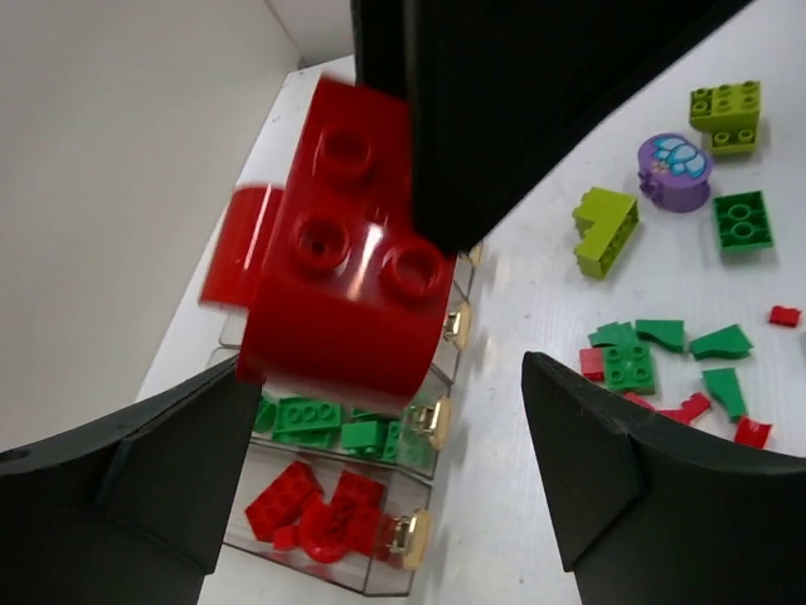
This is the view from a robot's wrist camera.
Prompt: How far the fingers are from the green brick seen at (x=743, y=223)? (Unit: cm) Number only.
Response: 32.6

